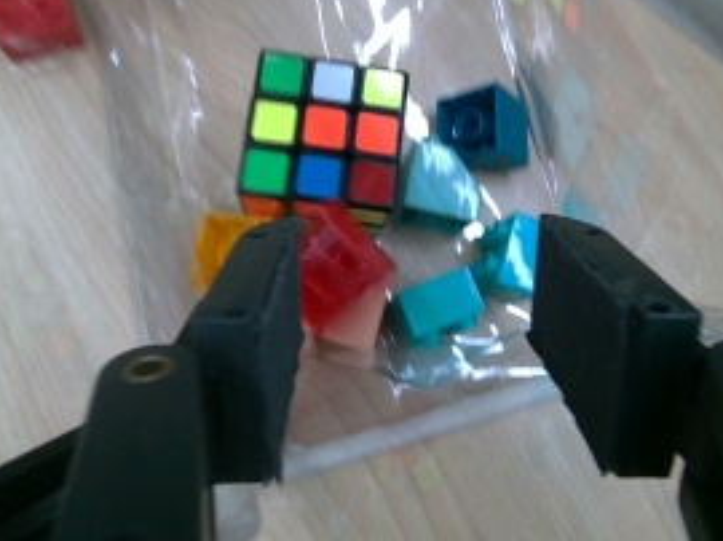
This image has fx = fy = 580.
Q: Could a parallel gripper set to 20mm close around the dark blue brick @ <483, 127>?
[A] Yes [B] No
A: [B]
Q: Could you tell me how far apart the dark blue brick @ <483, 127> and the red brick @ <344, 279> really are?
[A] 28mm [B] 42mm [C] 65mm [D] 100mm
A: [D]
